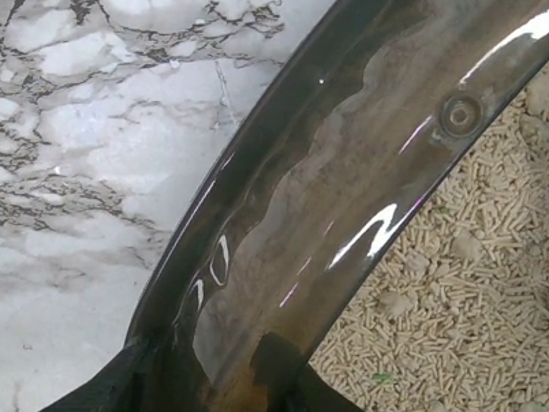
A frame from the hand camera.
The left/right gap between the gripper fingers and the beige litter measures 0.087 m to the right.
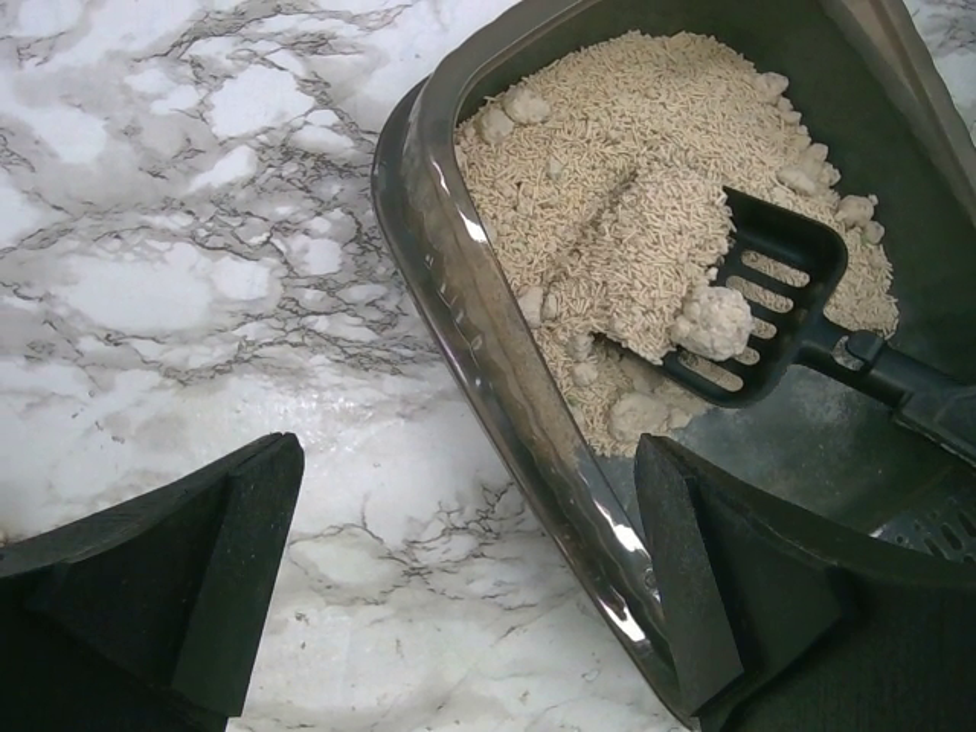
The left/right gap between the gripper fingers and the scoop measures 0.186 m to the right.
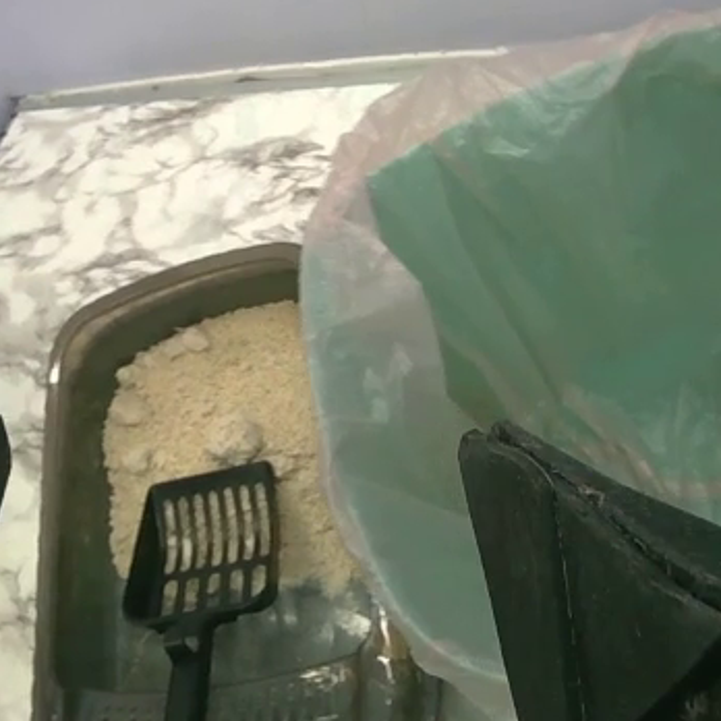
The left/right gap between the gripper fingers and the black slotted plastic scoop measures 0.034 m to the left.
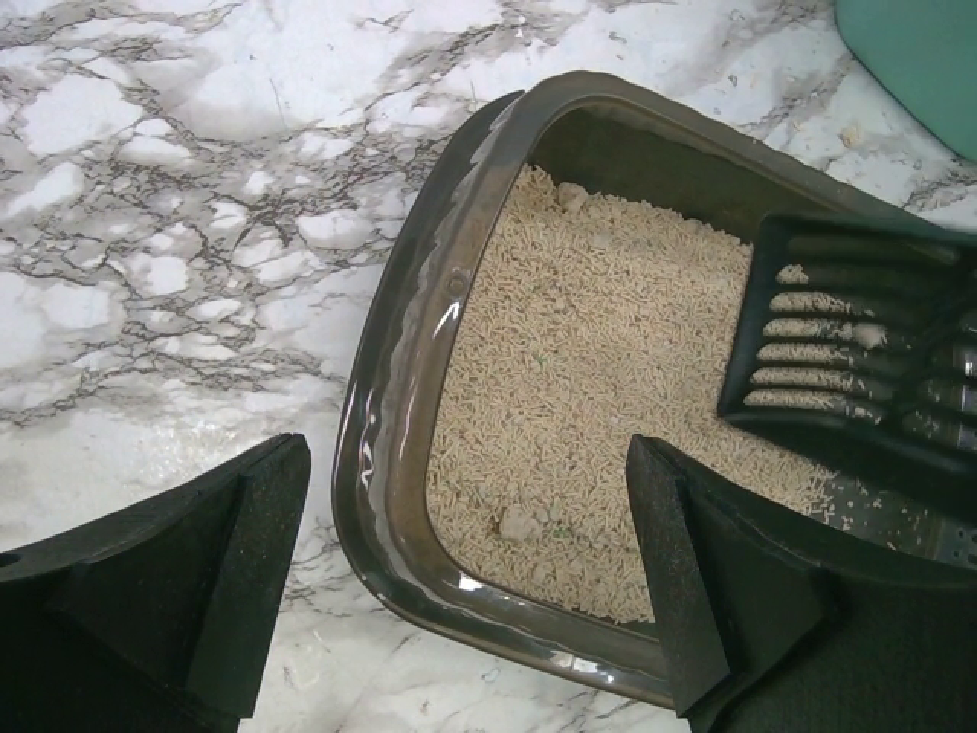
The left/right gap between the gripper fingers and the beige litter measures 0.065 m to the right.
